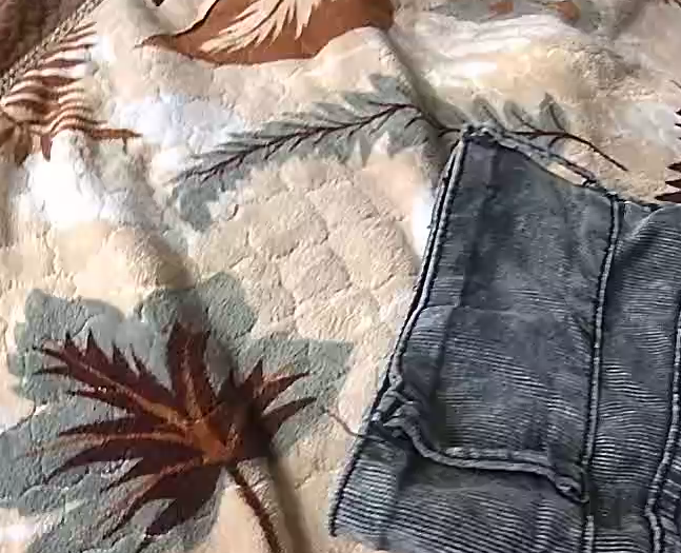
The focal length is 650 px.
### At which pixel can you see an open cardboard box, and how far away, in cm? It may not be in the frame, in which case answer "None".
None

### I'm wondering how far point (679, 93) is from point (340, 82).
22.5 centimetres.

### Give a pixel on the blanket, and its distance along the optical axis in cm. It may not be in the frame, in which case answer "None".
(121, 239), 25.6 centimetres

### Estimate depth: point (573, 538).
16.0 centimetres.

